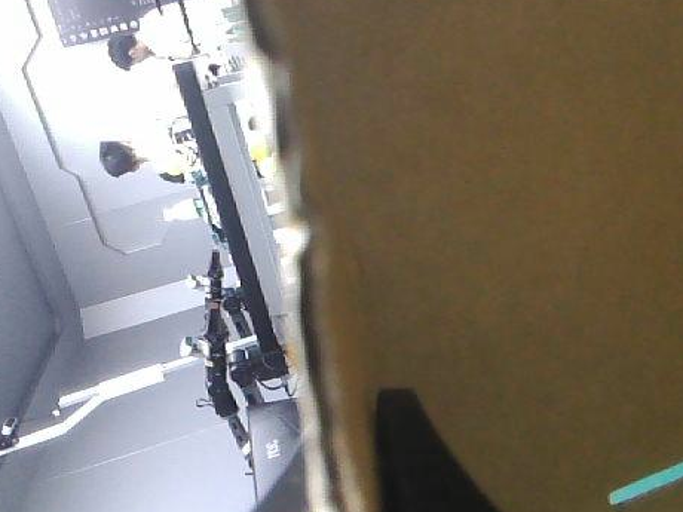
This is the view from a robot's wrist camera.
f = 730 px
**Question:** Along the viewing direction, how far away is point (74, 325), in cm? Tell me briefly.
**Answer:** Point (74, 325) has a depth from the camera of 560.7 centimetres.

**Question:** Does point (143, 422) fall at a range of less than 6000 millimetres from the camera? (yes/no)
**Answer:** yes

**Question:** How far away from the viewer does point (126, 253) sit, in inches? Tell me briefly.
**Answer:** Looking through the camera, point (126, 253) is about 221.4 inches away.

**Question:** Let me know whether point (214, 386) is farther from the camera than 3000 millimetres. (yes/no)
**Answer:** no

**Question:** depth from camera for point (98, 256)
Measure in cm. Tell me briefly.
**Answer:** The z-distance from the camera to point (98, 256) is 558.3 centimetres.

